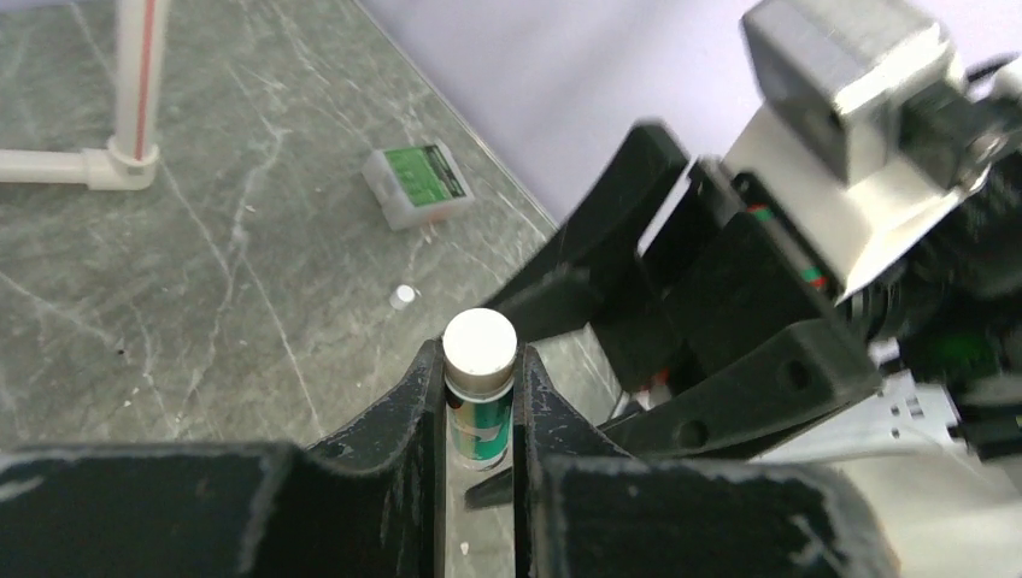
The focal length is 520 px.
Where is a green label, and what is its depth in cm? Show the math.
Pixel: (430, 186)
Edges: (410, 148), (440, 201)
Span in pixels = √((440 − 410)² + (201 − 148)²) = 61 px
True span ≈ 7.3 cm
Depth = focal length × true span / span in pixels = 520 × 7.3 / 61 = 62.2 cm
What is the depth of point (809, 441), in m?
0.471
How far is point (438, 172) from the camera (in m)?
0.618
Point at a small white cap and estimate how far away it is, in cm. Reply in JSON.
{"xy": [403, 295], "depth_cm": 55.1}
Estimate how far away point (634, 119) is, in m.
0.686
